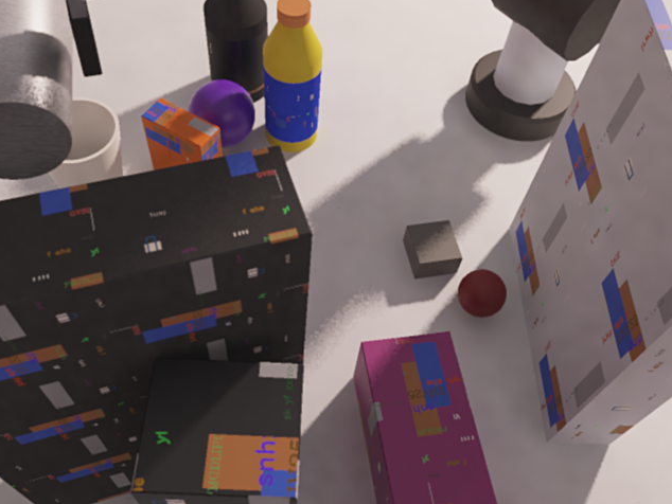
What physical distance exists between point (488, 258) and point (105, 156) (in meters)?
0.360

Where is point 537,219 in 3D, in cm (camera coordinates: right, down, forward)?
(17.5, -2.8, 59.5)

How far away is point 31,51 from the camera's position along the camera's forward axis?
304 mm

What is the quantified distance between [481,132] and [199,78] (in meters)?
0.314

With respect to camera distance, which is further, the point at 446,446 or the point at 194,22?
the point at 194,22

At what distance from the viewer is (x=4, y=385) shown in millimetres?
322

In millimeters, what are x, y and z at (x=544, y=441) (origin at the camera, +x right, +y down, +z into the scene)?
(170, 154, 560)

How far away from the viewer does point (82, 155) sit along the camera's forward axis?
2.155 feet

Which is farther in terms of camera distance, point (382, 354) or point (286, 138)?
point (286, 138)

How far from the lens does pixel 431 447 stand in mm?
480

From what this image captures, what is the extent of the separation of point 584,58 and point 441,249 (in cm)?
36.2

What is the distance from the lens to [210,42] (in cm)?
68.2

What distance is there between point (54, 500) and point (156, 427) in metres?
0.212

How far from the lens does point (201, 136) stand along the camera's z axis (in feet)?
1.954

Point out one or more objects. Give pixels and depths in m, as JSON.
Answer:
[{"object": "box", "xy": [220, 434], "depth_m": 0.320}, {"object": "bottle", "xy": [292, 77], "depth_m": 0.622}, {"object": "ball", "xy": [481, 293], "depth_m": 0.586}, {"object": "block", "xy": [431, 249], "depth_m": 0.622}]

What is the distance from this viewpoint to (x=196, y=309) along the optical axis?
32.0 cm

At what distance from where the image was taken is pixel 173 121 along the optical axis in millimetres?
603

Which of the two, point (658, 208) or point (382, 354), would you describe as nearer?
point (658, 208)
